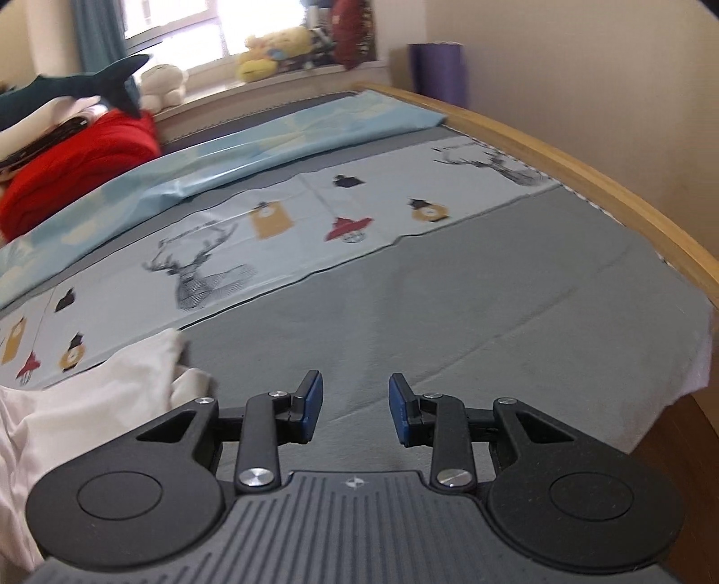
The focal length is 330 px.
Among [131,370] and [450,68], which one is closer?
[131,370]

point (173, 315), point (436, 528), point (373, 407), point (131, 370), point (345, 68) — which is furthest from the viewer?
point (345, 68)

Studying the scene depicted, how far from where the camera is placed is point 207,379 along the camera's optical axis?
323mm

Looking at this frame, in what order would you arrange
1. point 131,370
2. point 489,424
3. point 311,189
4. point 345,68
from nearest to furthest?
point 489,424 → point 131,370 → point 311,189 → point 345,68

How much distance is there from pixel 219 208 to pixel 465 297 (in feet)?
1.593

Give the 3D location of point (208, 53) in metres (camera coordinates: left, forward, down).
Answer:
(0.917, 1.517, -1.540)

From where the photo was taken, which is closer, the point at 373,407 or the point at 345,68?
the point at 373,407

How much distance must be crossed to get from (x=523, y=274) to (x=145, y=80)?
145.9 centimetres

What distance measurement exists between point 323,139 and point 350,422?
69.1cm

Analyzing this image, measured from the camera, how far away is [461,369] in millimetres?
305

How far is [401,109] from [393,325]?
2.451ft

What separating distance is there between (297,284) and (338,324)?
0.089 meters

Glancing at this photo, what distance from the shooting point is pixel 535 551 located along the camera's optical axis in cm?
3.5

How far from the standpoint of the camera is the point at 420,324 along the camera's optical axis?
0.349 metres

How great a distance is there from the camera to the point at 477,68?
3.319ft

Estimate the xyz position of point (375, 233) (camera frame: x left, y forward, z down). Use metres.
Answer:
(-0.028, 0.474, -0.097)

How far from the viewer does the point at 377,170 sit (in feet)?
2.066

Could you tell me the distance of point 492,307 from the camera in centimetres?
35.4

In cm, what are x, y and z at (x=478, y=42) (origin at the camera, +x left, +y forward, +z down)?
(-46.2, 92.8, -97.6)

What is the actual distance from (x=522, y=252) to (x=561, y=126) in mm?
763

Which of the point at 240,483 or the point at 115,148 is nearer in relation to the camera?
the point at 240,483

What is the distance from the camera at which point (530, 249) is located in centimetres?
41.7

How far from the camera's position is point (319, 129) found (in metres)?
0.818
